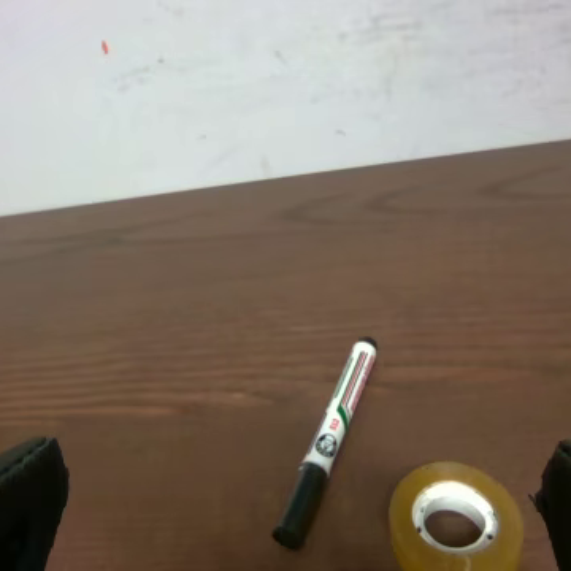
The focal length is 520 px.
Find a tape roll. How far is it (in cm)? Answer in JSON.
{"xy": [444, 486], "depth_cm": 23.2}
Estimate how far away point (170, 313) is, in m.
0.414
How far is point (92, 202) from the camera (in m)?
0.625
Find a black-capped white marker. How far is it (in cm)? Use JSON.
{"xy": [318, 462], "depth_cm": 26.0}
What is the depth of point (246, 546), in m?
0.244
